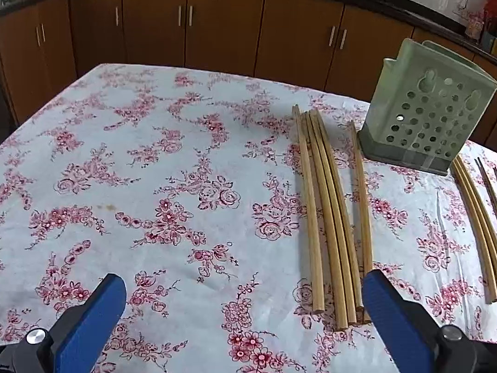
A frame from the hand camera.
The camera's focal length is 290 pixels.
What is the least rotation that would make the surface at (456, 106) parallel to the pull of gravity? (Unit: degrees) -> 5
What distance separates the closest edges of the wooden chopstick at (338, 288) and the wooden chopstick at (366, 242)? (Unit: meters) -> 0.017
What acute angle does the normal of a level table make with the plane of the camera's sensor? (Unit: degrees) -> 44
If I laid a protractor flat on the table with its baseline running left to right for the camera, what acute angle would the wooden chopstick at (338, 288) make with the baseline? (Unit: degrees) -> 88
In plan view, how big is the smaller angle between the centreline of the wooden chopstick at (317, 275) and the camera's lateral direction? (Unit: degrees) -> 87
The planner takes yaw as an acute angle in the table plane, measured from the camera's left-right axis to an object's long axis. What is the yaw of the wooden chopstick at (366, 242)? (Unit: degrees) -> 77
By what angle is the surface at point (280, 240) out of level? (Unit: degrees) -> 0
